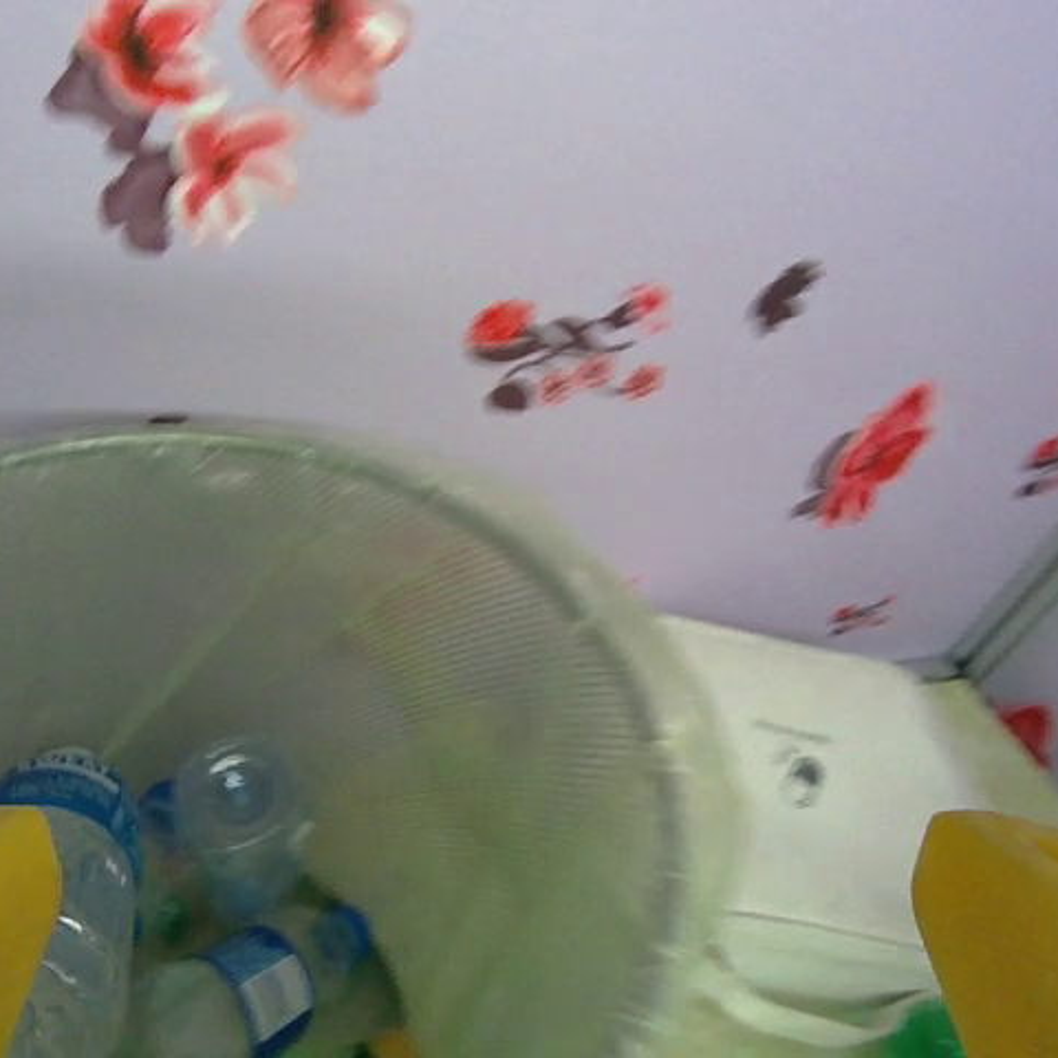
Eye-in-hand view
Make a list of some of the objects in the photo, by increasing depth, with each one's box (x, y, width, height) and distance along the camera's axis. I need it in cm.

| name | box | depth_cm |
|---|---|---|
| red object | [79, 0, 139, 115] | 30.2 |
| red object | [242, 0, 170, 115] | 32.0 |
| red object | [172, 108, 128, 134] | 33.2 |
| clear plastic bottle | [134, 904, 241, 154] | 36.3 |
| clear plastic bottle | [174, 738, 139, 190] | 37.6 |
| red object | [465, 300, 71, 46] | 42.2 |
| green object | [154, 897, 40, 51] | 42.5 |
| red object | [626, 282, 44, 51] | 44.3 |
| red object | [538, 370, 37, 36] | 46.0 |
| red object | [573, 353, 44, 35] | 46.1 |
| red object | [622, 364, 44, 37] | 47.6 |
| white bag | [663, 617, 324, 430] | 53.9 |
| red object | [820, 384, 117, 141] | 58.6 |
| red object | [998, 703, 58, 66] | 79.3 |

